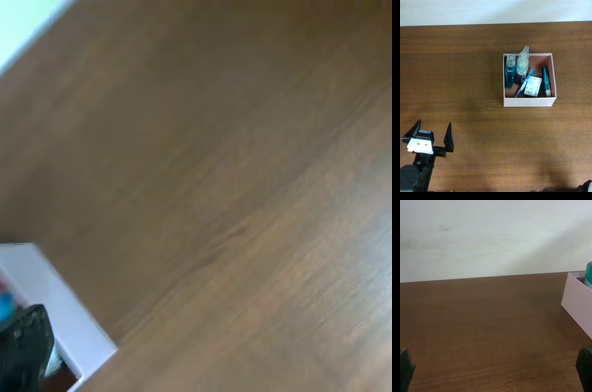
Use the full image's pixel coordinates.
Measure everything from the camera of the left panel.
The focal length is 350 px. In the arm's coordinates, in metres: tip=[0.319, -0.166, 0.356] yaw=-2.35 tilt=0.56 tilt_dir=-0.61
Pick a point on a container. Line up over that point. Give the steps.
Container: pixel (61, 299)
Going straight down, the gripper lands at: (251, 255)
Gap right in the picture ≈ -0.239 m
Gap up in the picture ≈ -0.057 m
Picture right, in the arm's axes = (cos(yaw), sin(yaw)) = (cos(-2.35), sin(-2.35)) = (-0.703, -0.711)
Picture up, in the arm's axes = (-sin(yaw), cos(yaw)) = (0.711, -0.703)
Move = gap right * picture right + gap up * picture up = -0.239 * (-0.703, -0.711) + (-0.057) * (0.711, -0.703) = (0.127, 0.210) m
Target = tip + move = (0.319, -0.166) + (0.127, 0.210) = (0.446, 0.044) m
Length of the move = sqrt(0.127^2 + 0.210^2) = 0.245 m
Lined up to begin with (within 0.02 m)? 0.245 >= 0.02, so no
